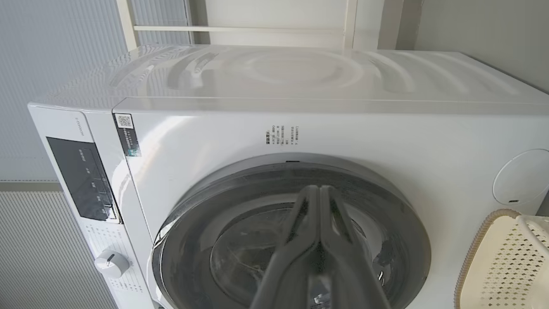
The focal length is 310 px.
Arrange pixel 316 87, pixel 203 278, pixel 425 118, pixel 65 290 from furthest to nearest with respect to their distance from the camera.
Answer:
1. pixel 65 290
2. pixel 203 278
3. pixel 316 87
4. pixel 425 118

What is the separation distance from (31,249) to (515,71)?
178.2 cm

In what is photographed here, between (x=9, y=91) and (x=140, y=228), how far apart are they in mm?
985

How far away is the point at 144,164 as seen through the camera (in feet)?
1.45

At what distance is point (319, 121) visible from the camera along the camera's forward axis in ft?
1.27

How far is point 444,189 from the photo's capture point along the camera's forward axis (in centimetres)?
43.6

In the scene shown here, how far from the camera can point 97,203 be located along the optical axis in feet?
1.59

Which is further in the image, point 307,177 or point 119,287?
point 119,287

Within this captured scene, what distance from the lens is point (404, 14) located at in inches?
31.98

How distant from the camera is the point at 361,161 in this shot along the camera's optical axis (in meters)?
0.42

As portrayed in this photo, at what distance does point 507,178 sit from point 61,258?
1.64 m

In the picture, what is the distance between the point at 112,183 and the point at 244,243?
0.22 m

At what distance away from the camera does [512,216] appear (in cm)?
40.4

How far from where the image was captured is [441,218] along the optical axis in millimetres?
468

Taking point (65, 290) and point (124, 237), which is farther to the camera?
point (65, 290)

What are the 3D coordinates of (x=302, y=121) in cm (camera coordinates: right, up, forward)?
(3.5, 4.2, 39.1)

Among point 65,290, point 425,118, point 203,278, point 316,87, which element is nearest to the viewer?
point 425,118

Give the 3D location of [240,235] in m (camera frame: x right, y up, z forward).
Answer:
(-0.054, -0.130, 0.515)

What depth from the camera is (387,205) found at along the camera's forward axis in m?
0.40

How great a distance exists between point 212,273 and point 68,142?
0.966 feet

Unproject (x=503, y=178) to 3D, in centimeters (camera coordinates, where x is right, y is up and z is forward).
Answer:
(33.5, -3.6, 42.0)

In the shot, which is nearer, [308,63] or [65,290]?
[308,63]

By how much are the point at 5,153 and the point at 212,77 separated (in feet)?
3.89
